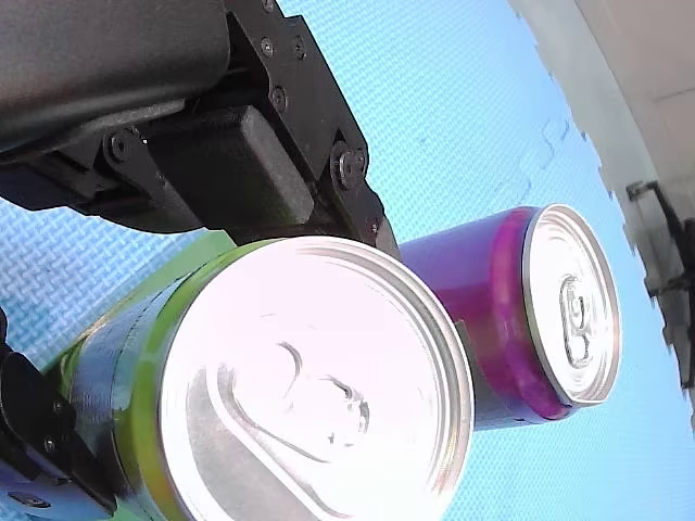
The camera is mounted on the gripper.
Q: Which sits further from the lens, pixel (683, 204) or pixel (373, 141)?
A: pixel (683, 204)
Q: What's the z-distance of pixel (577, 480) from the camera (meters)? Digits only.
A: 0.432
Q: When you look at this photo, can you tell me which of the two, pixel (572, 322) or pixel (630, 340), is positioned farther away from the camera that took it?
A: pixel (630, 340)
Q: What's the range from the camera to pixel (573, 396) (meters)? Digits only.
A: 0.180
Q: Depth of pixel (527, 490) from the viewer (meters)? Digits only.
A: 0.391
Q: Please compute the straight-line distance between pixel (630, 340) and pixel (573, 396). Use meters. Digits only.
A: 0.402
